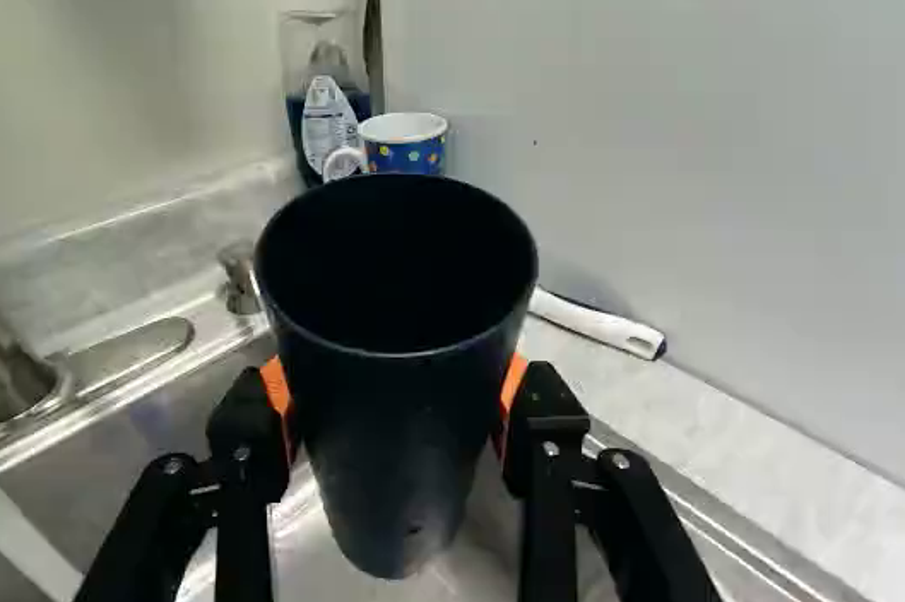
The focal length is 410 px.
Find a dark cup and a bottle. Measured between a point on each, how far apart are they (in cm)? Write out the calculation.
Dark cup: pixel (397, 277), depth ≈ 14.8 cm
Bottle: pixel (329, 98), depth ≈ 40.8 cm
Offset in the image plane ≈ 18.7 cm
Depth offset = 40.8 - 14.8 = 26.0 cm
Straight-line distance = √(offset in the image plane² + depth offset²) = √(18.7² + 26.0²) = 32.0 cm
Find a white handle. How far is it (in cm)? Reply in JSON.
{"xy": [609, 329], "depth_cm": 34.3}
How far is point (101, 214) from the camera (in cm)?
38.3
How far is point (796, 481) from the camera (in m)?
0.25
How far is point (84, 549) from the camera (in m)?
0.33
